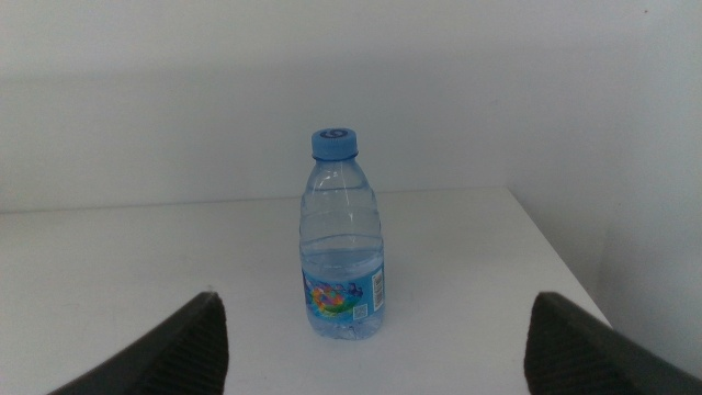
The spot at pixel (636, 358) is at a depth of 8cm.
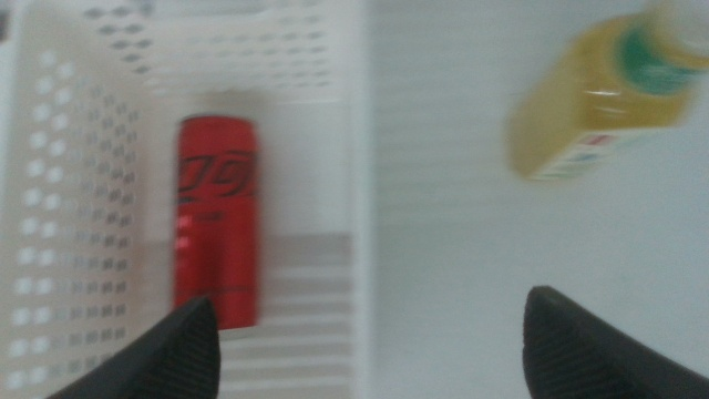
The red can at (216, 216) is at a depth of 30cm.
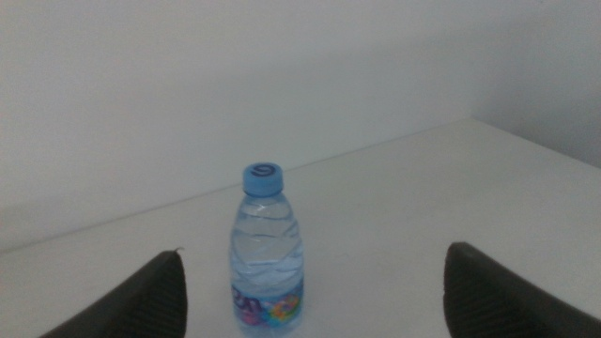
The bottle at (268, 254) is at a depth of 33cm.
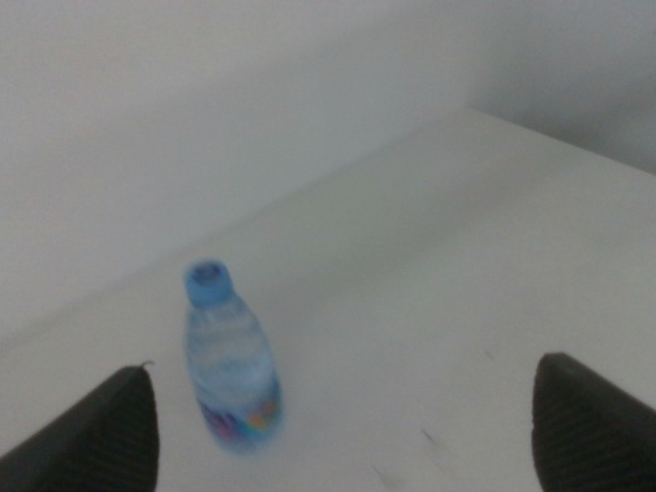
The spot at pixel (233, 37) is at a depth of 65cm.
